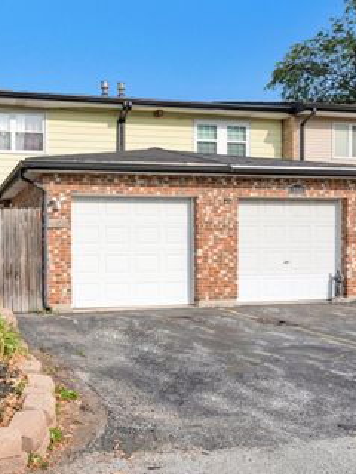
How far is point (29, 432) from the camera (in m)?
3.998
